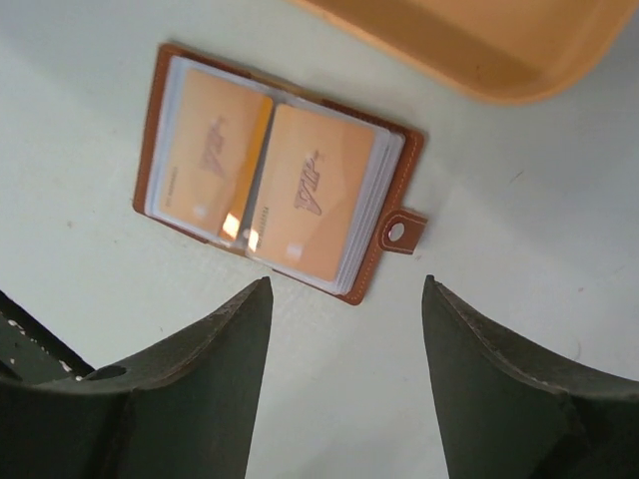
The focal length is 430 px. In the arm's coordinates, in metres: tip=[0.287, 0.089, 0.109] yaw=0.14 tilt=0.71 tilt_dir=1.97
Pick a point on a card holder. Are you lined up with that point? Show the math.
Card holder: pixel (400, 224)
Where the gripper would land if it went straight down: (381, 239)
Error right in the picture ≈ 0.010 m
Error up in the picture ≈ 0.008 m
Picture right, in the arm's axes = (cos(yaw), sin(yaw)) = (cos(0.14), sin(0.14)) = (0.990, 0.140)
Picture up, in the arm's axes = (-sin(yaw), cos(yaw)) = (-0.140, 0.990)
Move = error right × picture right + error up × picture up = 0.010 × (0.990, 0.140) + 0.008 × (-0.140, 0.990) = (0.009, 0.009) m
Target = tip + move = (0.287, 0.089) + (0.009, 0.009) = (0.296, 0.098) m
Distance to move = √(0.009² + 0.009²) = 0.013 m
Lined up (within 0.02 m)? 0.013 < 0.02, so yes
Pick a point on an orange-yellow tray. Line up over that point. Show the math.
Orange-yellow tray: pixel (509, 49)
Where the gripper would land if it went straight down: (381, 239)
Error right in the picture ≈ 0.060 m
Error up in the picture ≈ 0.094 m
Picture right, in the arm's axes = (cos(yaw), sin(yaw)) = (cos(0.14), sin(0.14)) = (0.990, 0.140)
Picture up, in the arm's axes = (-sin(yaw), cos(yaw)) = (-0.140, 0.990)
Move = error right × picture right + error up × picture up = 0.060 × (0.990, 0.140) + 0.094 × (-0.140, 0.990) = (0.046, 0.101) m
Target = tip + move = (0.287, 0.089) + (0.046, 0.101) = (0.333, 0.190) m
Distance to move = √(0.046² + 0.101²) = 0.111 m
Already lined up (within 0.02 m)? 0.111 ≥ 0.02, so no
